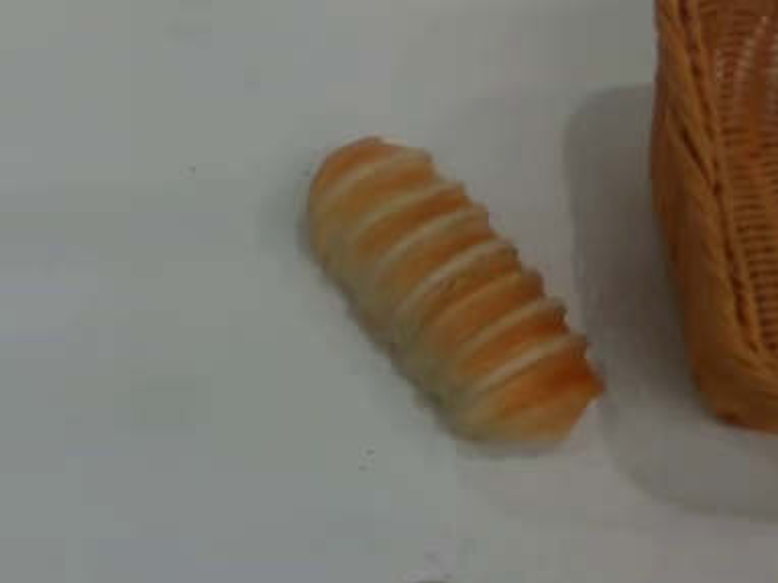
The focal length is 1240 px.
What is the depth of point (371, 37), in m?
0.577
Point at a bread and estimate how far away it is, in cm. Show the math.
Pixel: (449, 288)
Endpoints: (330, 153), (563, 437)
Apparent span = √((563 - 330)² + (437 - 153)²) = 367 px
Physical span ≈ 14.7 cm
Distance from the camera = focal length · physical span / apparent span = 1240 · 14.7 / 367 = 49.7 cm
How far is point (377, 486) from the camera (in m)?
0.481
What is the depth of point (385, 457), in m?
0.487
